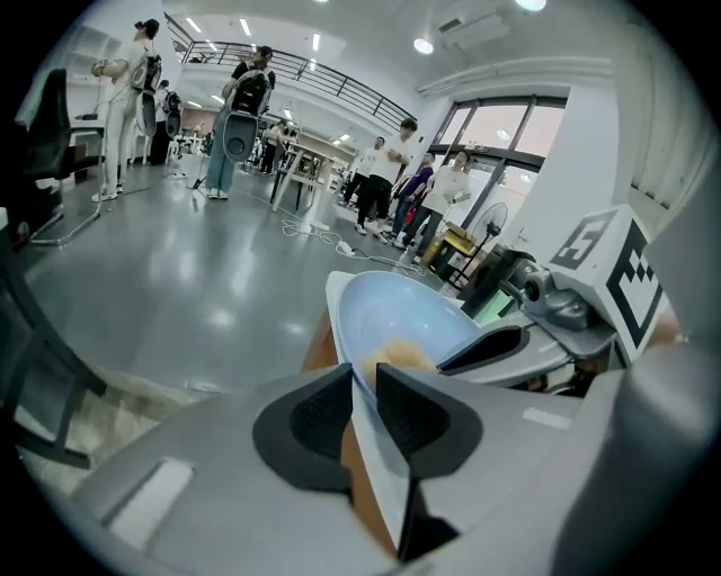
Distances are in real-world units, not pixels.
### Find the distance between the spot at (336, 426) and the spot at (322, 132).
They're about 7.7m apart.

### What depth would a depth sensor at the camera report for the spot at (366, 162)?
Approximately 2.9m.

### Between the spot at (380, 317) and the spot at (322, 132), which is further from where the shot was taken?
I'd go with the spot at (322, 132).

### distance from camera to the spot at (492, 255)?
Depth: 1.6m.

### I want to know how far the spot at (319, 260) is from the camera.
The depth is 1.3m.

